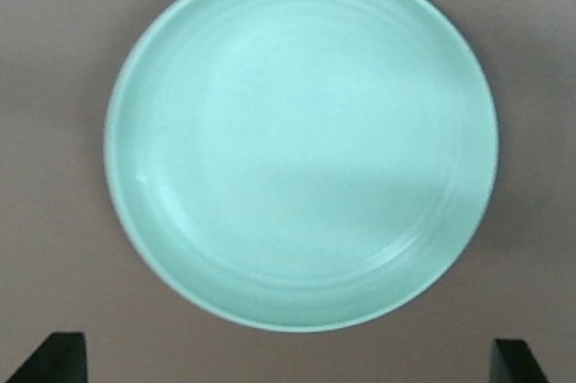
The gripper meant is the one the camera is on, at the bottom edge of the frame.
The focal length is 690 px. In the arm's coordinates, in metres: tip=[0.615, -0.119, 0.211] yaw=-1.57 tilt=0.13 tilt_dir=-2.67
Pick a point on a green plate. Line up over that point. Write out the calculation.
Green plate: at (301, 145)
Where the gripper would land: (289, 148)
Offset right in the image ~ 0.006 m
Offset up in the image ~ 0.001 m
Image right, in the arm's axes = (cos(yaw), sin(yaw)) = (cos(-1.57), sin(-1.57)) = (0.001, -1.000)
Image up, in the arm's axes = (-sin(yaw), cos(yaw)) = (1.000, 0.001)
Move = offset right * image right + offset up * image up = 0.006 * (0.001, -1.000) + 0.001 * (1.000, 0.001) = (0.001, -0.006) m
New position = tip + move = (0.615, -0.119) + (0.001, -0.006) = (0.616, -0.125) m
Length of the move = sqrt(0.001**2 + (-0.006)**2) = 0.006 m
Lined up to begin with (within 0.02 m)? 0.006 < 0.02, so yes
